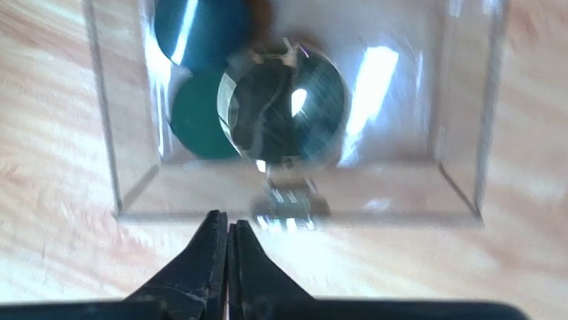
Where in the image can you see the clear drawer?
[465,71]

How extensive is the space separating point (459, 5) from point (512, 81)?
4.7cm

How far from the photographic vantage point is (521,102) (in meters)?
0.25

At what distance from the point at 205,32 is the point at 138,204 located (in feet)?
0.39

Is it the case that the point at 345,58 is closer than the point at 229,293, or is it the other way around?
the point at 229,293

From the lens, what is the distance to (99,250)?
0.28m

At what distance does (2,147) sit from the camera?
266 mm

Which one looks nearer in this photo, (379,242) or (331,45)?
(331,45)

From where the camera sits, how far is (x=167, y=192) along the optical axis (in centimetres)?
26.9

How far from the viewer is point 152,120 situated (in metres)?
0.26

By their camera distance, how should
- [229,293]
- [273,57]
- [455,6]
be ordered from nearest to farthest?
[229,293]
[273,57]
[455,6]

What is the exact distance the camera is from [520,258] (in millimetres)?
272

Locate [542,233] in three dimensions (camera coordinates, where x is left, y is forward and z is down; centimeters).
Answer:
(-14.1, 26.7, 4.1)

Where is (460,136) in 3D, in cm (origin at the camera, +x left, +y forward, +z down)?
(-9.2, 25.3, -1.2)

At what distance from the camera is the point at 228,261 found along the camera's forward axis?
0.337 feet

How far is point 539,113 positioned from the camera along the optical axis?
9.76 inches

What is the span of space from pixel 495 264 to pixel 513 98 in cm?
9.5

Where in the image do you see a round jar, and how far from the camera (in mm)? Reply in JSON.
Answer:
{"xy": [282, 105], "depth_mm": 195}

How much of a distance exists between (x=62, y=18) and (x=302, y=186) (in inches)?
6.43
